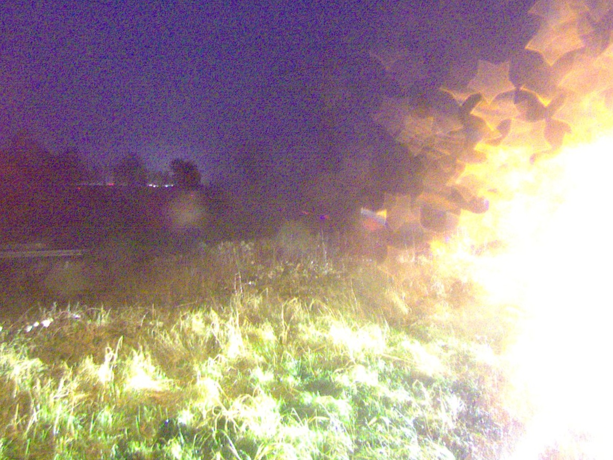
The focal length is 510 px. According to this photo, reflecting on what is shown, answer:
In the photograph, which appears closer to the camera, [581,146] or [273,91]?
[273,91]

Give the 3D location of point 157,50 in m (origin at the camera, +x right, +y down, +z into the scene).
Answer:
(-0.63, -0.73, 2.04)

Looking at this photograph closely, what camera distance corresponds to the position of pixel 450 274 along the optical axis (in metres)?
8.04

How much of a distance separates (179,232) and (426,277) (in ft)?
155

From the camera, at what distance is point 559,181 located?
28.4 metres

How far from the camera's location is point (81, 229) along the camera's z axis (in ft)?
175

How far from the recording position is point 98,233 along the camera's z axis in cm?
4834

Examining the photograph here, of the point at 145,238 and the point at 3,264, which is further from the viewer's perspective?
the point at 145,238

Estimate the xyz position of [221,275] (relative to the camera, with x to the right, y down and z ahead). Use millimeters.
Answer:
(-1977, 993, 11567)

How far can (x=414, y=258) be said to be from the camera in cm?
1161

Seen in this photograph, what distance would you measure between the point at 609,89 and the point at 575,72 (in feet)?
190

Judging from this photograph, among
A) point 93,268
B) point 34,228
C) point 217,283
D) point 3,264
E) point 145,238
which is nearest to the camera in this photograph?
point 217,283

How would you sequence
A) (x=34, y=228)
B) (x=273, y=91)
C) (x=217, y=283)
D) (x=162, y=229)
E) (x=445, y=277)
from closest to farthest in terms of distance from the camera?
(x=273, y=91)
(x=445, y=277)
(x=217, y=283)
(x=162, y=229)
(x=34, y=228)

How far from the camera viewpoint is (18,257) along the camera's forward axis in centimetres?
2579

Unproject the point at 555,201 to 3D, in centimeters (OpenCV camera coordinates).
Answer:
(1240, -145, 2801)

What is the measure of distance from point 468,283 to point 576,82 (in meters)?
84.7

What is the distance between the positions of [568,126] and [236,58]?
105ft

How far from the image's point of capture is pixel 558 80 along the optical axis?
3186 inches

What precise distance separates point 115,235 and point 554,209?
36.5 meters

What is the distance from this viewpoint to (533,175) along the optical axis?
2934cm

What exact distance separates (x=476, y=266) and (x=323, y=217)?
71.7m

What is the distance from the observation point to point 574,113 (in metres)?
30.1
